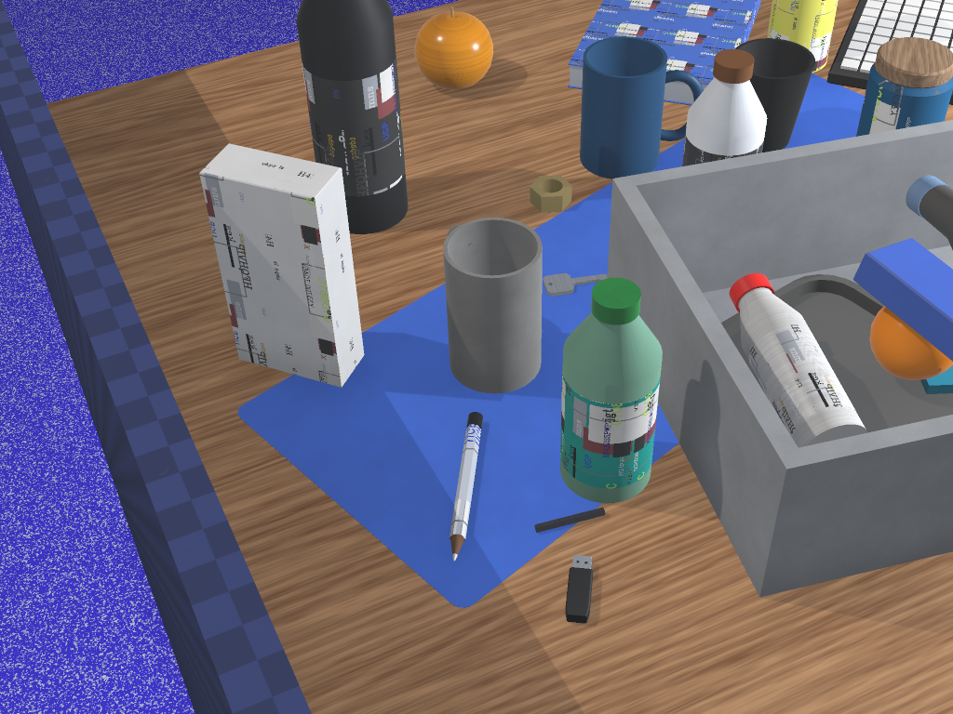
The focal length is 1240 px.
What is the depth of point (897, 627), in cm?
76.2
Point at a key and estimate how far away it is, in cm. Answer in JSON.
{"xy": [567, 283], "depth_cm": 101.0}
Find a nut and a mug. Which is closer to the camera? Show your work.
Nut: at (550, 193), depth ≈ 108.1 cm
Mug: at (493, 304), depth ≈ 86.4 cm
Depths: 86.4 < 108.1
Closer: mug
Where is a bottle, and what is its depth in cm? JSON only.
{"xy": [792, 366], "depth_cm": 83.4}
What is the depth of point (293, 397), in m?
0.926
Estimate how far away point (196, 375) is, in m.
0.947
